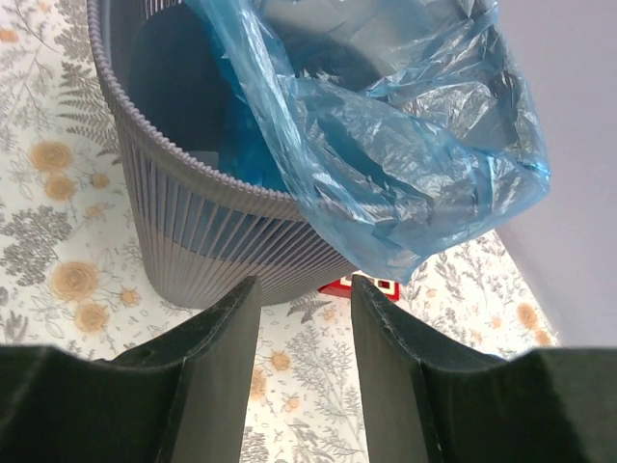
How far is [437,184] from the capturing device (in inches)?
6.92

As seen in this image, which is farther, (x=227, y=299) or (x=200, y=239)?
(x=200, y=239)

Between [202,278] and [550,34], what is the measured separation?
0.560 meters

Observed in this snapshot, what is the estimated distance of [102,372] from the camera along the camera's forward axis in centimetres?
4.2

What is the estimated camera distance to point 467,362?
6.9cm

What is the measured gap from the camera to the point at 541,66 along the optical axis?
52.8cm

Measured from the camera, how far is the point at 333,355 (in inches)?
17.43

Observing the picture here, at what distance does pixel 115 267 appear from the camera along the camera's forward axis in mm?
395

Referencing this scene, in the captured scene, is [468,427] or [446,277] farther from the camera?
[446,277]

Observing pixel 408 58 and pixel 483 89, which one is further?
pixel 408 58

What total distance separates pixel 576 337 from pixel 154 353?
68.6 cm

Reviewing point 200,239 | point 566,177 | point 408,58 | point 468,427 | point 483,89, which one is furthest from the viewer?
point 566,177

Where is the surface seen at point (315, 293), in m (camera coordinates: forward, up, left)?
(0.466, -0.071, -0.008)

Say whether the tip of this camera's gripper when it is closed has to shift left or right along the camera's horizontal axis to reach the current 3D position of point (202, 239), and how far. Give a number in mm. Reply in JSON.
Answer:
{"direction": "left", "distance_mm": 57}

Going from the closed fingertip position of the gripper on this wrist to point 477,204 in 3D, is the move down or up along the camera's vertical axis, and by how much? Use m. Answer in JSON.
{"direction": "up", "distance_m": 0.034}

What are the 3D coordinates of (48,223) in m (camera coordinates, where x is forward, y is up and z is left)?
(0.388, 0.013, 0.270)

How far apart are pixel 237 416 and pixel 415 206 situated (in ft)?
0.370

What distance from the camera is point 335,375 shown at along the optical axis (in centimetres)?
43.4

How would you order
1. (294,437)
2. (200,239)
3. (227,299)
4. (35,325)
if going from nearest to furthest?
(227,299)
(200,239)
(35,325)
(294,437)

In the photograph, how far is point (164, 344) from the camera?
0.081m

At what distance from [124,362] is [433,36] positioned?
0.294 meters

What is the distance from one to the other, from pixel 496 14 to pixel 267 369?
37.8 cm

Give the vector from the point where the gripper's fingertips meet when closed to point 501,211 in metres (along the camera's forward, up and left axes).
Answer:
(0.038, 0.031, -0.098)

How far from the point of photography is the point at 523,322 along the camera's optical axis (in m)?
0.570

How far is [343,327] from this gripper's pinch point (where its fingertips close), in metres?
0.329

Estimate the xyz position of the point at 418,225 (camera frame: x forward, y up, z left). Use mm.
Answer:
(174, 5, -50)
